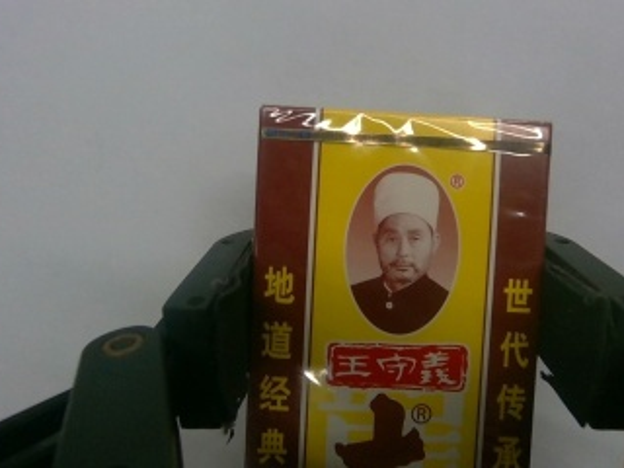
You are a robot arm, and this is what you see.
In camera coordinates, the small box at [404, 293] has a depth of 8 centimeters.
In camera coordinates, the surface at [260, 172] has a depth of 8 centimeters.
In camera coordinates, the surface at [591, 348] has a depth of 7 centimeters.
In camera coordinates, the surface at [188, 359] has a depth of 7 centimeters.
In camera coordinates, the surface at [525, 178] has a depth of 8 centimeters.
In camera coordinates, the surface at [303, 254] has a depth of 8 centimeters.
